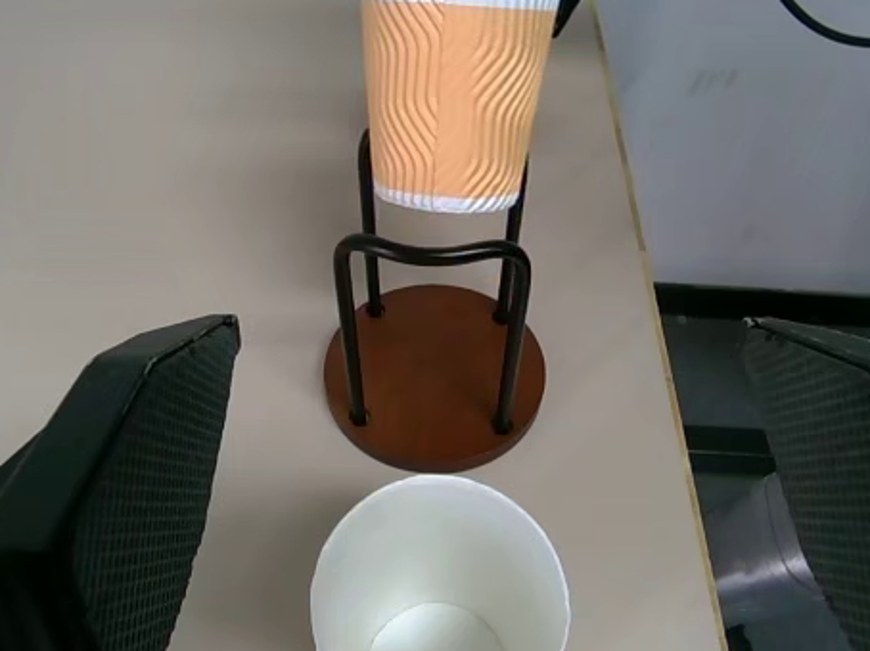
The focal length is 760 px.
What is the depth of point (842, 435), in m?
0.080
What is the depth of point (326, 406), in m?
0.352
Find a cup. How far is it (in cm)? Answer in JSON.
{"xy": [457, 12], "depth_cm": 23.9}
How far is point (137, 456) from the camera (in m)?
0.070
